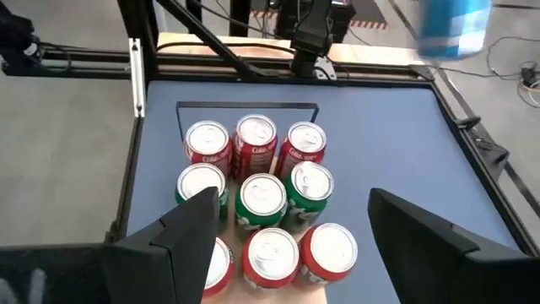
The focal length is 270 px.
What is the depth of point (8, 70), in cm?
53.1
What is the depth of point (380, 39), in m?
2.353
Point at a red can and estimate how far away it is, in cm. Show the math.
Position in the image: (254, 136)
Opposite edges: (234, 147), (275, 148)
Apparent size = √((275 - 234)² + (148 - 147)²) = 41 px
Actual size ≈ 5.5 cm
Depth = focal length · actual size / apparent size = 270 · 5.5 / 41 = 36.2 cm
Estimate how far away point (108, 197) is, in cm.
119.7
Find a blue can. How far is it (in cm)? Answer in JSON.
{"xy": [454, 19], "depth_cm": 23.1}
